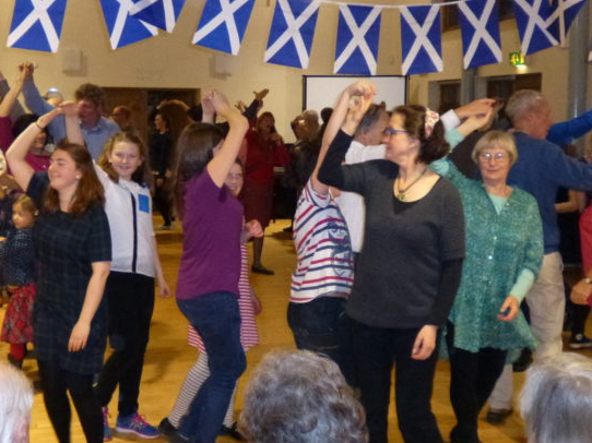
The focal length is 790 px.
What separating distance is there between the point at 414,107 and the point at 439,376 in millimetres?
2461

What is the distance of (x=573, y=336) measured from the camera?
228 inches

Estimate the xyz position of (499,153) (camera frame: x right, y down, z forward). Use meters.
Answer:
(0.85, -0.29, 3.37)

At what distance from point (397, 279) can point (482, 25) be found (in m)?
2.61

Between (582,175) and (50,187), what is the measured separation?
2.36m

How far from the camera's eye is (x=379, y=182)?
9.40ft

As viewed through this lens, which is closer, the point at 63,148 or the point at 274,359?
the point at 274,359

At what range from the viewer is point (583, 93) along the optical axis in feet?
29.3

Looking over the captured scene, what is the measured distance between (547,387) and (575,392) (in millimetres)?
59

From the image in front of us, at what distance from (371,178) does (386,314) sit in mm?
490

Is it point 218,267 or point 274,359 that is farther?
point 218,267

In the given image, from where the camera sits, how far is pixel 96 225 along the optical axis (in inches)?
120

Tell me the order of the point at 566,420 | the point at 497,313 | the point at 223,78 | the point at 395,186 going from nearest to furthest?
the point at 566,420
the point at 395,186
the point at 497,313
the point at 223,78

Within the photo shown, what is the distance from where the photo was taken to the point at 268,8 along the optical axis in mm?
13716

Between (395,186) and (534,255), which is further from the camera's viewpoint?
(534,255)

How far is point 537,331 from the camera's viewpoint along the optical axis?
3.89m

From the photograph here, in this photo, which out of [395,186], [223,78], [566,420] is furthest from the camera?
[223,78]

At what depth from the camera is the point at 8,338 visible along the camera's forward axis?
4432 millimetres

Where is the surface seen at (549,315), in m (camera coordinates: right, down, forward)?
(1.19, 0.44, 3.84)

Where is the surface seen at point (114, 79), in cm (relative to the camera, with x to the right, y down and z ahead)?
(-304, -238, 1294)

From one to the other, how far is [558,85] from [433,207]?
7.43 m

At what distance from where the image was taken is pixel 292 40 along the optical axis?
14.6ft

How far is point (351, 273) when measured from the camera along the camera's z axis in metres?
3.28
